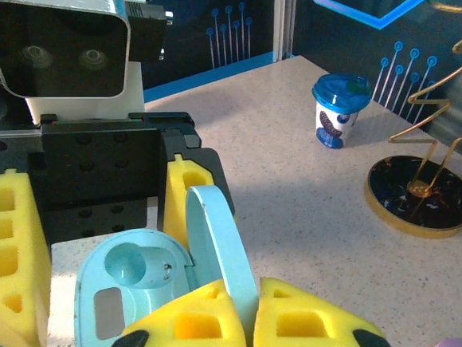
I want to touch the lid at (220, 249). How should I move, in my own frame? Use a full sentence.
Seen from the gripper's frame, the fingertips reach the lid at (220, 249) by moving 0.8 centimeters left, 1.9 centimeters up and 0.1 centimeters back.
